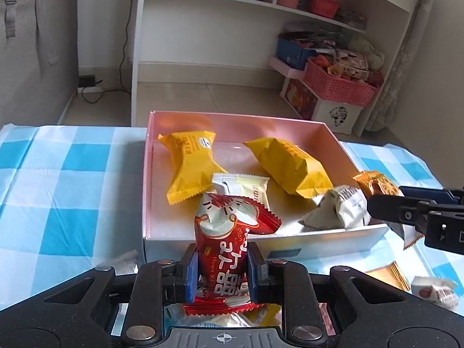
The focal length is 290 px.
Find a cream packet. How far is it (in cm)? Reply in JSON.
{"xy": [248, 186], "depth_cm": 29.0}
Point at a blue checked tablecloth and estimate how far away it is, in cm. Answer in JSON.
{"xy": [34, 192], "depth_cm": 26.7}
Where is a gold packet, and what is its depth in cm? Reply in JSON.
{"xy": [393, 274], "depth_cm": 26.9}
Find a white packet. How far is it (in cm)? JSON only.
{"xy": [339, 209], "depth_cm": 27.2}
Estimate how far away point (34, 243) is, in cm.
22.6
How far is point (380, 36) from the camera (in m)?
0.984
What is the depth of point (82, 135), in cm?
35.6
